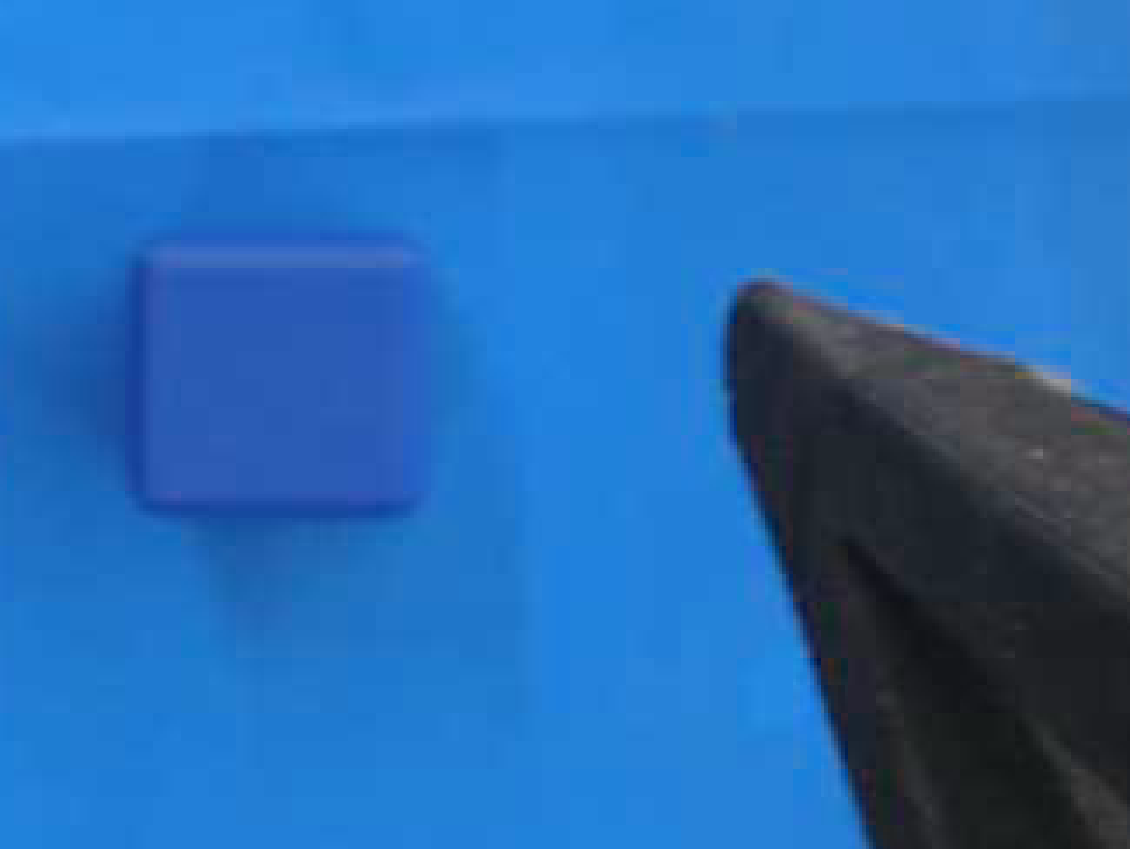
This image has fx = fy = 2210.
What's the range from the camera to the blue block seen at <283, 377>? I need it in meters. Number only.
0.311
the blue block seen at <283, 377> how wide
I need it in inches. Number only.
1.7
